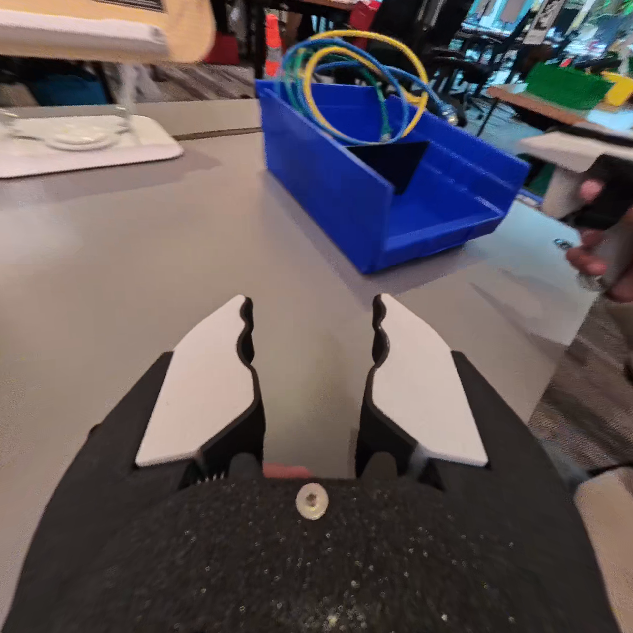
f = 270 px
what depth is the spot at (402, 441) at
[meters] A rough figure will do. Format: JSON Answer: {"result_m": 0.06}
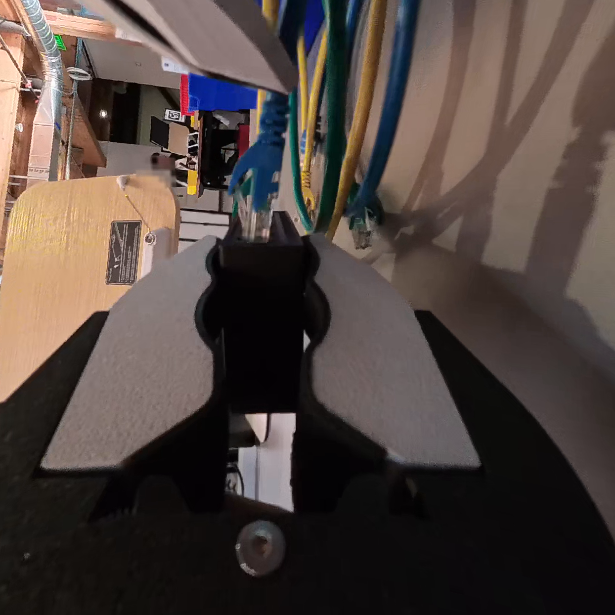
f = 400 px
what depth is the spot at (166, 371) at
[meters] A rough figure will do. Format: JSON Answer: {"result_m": 0.08}
